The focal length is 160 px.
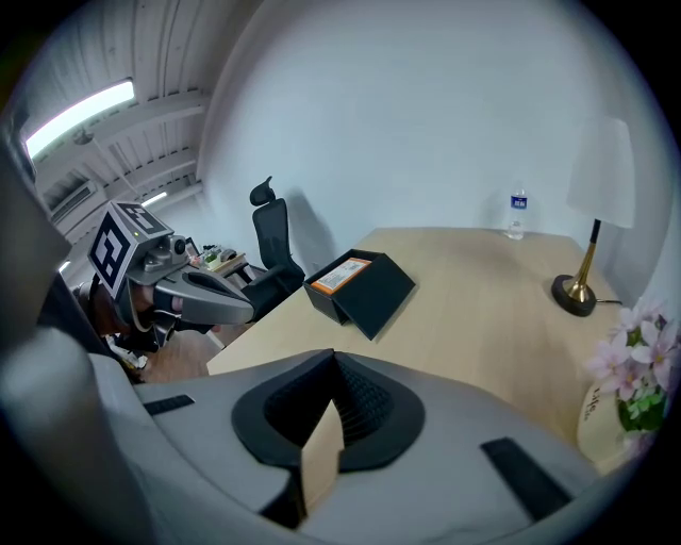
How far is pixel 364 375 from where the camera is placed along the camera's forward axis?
0.241 feet

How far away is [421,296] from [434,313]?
0.061 metres

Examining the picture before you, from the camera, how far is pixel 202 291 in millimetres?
133

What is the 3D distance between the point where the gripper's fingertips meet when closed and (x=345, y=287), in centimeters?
23.4

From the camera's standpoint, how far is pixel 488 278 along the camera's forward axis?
0.332m

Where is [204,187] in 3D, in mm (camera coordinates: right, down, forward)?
(-2393, -1454, 2144)

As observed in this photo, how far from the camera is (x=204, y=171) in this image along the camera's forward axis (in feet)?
6.218

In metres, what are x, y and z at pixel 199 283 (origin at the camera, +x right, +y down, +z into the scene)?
(-0.168, 0.016, 0.155)

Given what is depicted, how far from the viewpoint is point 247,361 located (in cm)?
32.4

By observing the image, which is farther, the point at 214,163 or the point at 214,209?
the point at 214,209

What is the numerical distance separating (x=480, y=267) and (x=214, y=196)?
10.291ft

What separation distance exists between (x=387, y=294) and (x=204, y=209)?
3.655 meters

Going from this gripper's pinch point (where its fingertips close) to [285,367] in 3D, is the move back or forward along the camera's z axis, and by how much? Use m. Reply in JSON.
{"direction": "back", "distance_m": 0.032}

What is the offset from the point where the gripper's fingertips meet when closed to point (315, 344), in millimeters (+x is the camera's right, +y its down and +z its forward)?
(-49, 108, 224)

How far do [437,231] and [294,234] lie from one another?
108.1 cm

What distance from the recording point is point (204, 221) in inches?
100.33

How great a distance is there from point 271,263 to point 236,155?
4.159 feet

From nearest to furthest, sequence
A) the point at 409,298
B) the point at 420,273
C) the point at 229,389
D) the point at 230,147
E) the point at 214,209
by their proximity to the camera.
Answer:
the point at 229,389, the point at 409,298, the point at 420,273, the point at 230,147, the point at 214,209

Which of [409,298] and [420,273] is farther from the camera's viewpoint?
[420,273]

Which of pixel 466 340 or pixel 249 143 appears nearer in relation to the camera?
pixel 466 340

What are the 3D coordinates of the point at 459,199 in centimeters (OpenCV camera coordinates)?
(49.5, -29.8, 55.5)

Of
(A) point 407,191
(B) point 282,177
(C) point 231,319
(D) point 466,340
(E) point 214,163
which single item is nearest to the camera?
(C) point 231,319

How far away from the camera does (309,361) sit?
8.5cm

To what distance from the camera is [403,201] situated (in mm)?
705

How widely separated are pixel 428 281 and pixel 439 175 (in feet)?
1.597

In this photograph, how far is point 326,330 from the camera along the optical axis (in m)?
0.358

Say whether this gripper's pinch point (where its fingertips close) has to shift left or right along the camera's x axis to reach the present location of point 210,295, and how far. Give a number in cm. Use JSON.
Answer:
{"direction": "left", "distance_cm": 12.3}
